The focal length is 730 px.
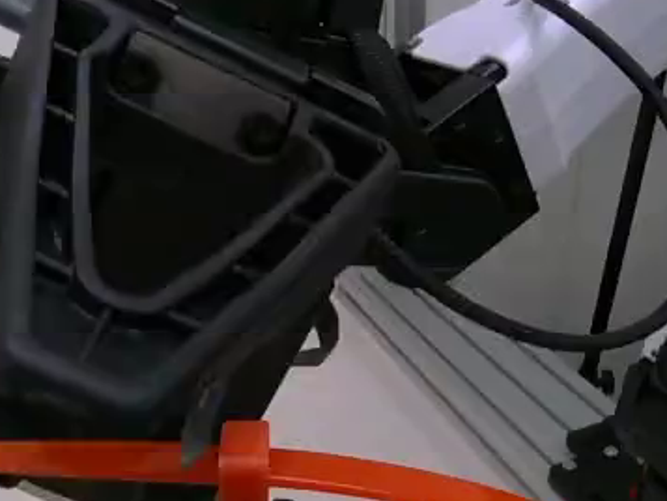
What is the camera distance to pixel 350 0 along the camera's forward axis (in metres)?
0.221

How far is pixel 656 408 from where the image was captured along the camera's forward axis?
453 mm

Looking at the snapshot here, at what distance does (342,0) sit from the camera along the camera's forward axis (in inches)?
8.58

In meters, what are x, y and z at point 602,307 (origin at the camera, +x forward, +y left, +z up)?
(0.950, -0.335, -0.072)

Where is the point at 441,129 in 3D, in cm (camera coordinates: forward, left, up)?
(24.2, -3.4, 3.9)

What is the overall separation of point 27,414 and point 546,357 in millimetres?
662

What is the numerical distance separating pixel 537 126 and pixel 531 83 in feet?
0.051

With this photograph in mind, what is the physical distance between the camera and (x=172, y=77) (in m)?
0.124

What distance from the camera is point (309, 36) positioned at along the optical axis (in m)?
0.210

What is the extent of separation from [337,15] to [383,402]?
562 millimetres

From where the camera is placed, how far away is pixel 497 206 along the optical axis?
246 mm

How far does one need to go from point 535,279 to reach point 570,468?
1.748ft

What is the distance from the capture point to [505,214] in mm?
253

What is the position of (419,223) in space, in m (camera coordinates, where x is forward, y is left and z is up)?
(0.232, -0.026, 0.008)

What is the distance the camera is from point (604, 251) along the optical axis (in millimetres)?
1124

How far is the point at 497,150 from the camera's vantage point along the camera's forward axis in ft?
0.837
